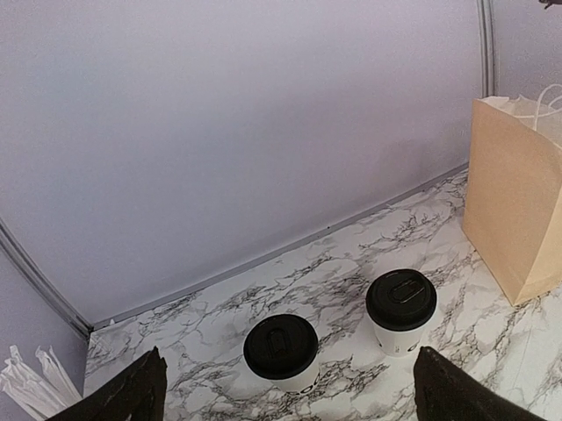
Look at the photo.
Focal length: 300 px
How far back from the lens is the tall tan paper bag at [518, 202]?
Answer:
33.0 centimeters
Ranking the point at [385, 138] and the point at [138, 104] by distance from the camera, which comes out farther?
Answer:
the point at [385, 138]
Distance of the point at [361, 67] relative to the tall tan paper bag at [518, 202]?
Answer:
37.4 centimeters
Distance of the point at [527, 257] from the lens?
Answer:
32.4 centimeters
